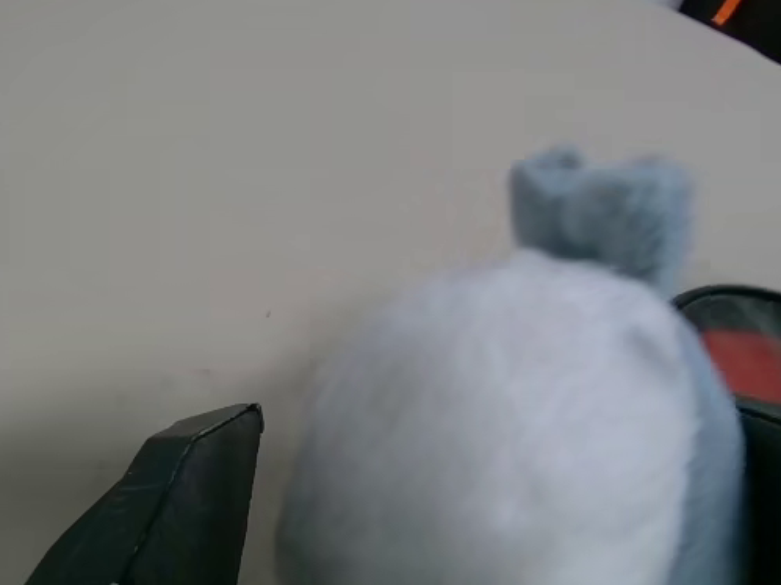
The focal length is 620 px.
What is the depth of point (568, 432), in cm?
6.6
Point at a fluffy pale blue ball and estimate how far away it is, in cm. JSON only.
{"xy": [536, 440], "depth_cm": 6.5}
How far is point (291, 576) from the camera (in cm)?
7.9
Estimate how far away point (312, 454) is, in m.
0.08
